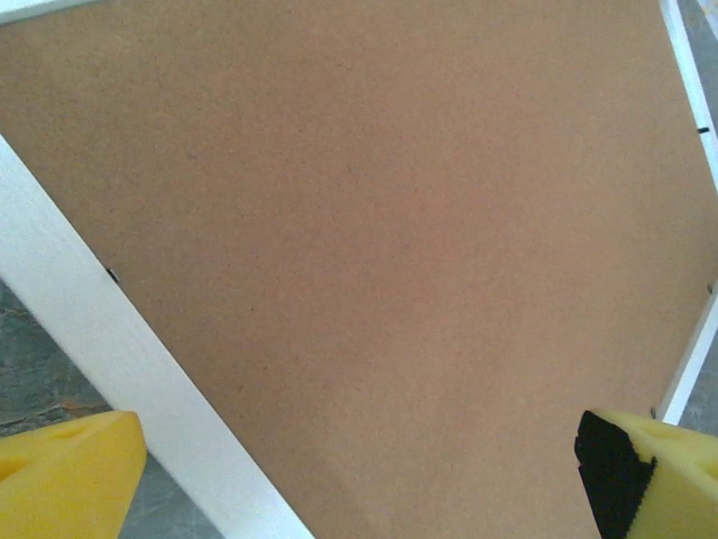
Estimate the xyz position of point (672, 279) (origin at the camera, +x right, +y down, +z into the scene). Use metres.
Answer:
(0.246, 0.007, 0.337)

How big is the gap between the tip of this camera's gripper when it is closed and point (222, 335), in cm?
6.7

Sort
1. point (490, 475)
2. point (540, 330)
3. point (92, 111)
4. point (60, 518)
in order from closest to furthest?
point (60, 518)
point (92, 111)
point (490, 475)
point (540, 330)

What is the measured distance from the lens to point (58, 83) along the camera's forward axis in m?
0.124

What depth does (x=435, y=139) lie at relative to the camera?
20.7cm

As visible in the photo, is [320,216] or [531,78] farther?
[531,78]

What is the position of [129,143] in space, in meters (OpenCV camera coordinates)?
(-0.068, -0.039, 0.133)

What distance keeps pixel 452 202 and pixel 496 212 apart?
0.102 feet

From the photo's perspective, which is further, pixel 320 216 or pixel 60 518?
pixel 320 216

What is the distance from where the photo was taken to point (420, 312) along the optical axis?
192 mm

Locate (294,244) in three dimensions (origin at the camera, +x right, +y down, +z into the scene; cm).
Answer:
(-2.2, -1.0, 16.2)

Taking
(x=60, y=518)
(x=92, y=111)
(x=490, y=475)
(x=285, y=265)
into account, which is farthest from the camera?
(x=490, y=475)

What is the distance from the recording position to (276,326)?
6.09 inches

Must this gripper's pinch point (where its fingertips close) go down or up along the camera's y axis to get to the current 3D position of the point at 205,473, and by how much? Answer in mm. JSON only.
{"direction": "down", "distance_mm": 26}

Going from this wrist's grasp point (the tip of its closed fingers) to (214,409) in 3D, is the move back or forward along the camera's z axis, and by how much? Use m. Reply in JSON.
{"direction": "forward", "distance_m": 0.044}

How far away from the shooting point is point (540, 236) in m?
0.245

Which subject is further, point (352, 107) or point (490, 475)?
point (490, 475)

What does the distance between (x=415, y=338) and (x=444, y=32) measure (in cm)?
15.1

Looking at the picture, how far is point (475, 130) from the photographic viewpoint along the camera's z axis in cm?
22.3

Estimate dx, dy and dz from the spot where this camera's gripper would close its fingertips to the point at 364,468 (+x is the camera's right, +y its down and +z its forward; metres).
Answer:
(0.003, 0.041, 0.074)

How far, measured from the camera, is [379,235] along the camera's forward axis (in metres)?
0.184

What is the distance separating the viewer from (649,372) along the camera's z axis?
30.2 centimetres

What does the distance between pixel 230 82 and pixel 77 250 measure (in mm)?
76

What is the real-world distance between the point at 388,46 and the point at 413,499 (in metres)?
0.194

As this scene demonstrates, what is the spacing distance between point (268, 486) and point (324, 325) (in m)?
0.057

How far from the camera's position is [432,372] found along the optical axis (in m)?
0.193
